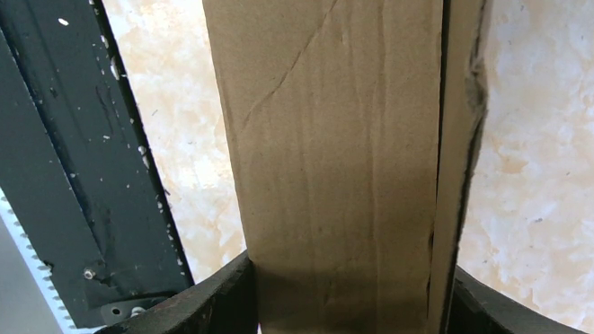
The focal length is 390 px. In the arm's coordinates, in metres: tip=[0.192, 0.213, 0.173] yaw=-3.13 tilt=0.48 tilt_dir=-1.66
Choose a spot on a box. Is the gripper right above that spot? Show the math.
Box: pixel (351, 79)
Where the gripper would land: (345, 259)
Gap right in the image ≈ 0.001 m
Gap up in the image ≈ 0.068 m
Image right, in the arm's axes = (cos(yaw), sin(yaw)) = (cos(-3.13), sin(-3.13)) = (-1.000, -0.012)
Image up, in the arm's axes = (-sin(yaw), cos(yaw)) = (0.012, -1.000)
Move = gap right * image right + gap up * image up = 0.001 * (-1.000, -0.012) + 0.068 * (0.012, -1.000) = (0.000, -0.068) m
New position = tip + move = (0.192, 0.213) + (0.000, -0.068) = (0.192, 0.145) m
Distance to move = sqrt(0.000^2 + (-0.068)^2) = 0.068 m
Lined up (within 0.02 m)? 0.068 >= 0.02, so no
